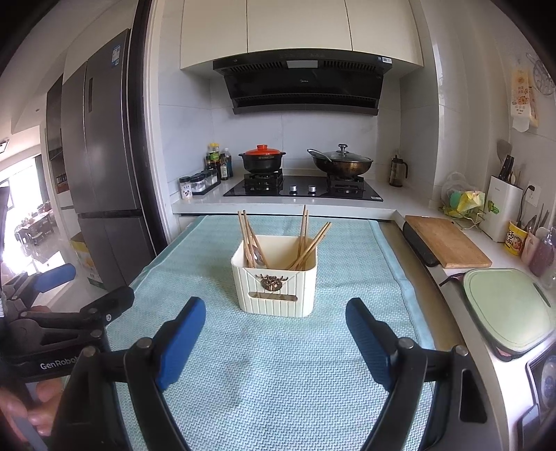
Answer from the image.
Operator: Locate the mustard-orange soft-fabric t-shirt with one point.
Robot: No mustard-orange soft-fabric t-shirt in view, so I can't say.
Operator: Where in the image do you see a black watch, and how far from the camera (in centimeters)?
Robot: I can't tell, because I don't see any black watch.
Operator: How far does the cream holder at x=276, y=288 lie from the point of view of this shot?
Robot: I'd say 39.1 cm.
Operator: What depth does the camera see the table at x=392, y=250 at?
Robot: It's about 63.3 cm away.
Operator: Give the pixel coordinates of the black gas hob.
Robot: x=302, y=189
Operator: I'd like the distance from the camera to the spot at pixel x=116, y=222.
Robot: 101.0 cm from the camera.
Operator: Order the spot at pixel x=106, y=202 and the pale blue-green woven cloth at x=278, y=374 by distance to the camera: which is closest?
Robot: Pretty sure it's the pale blue-green woven cloth at x=278, y=374.
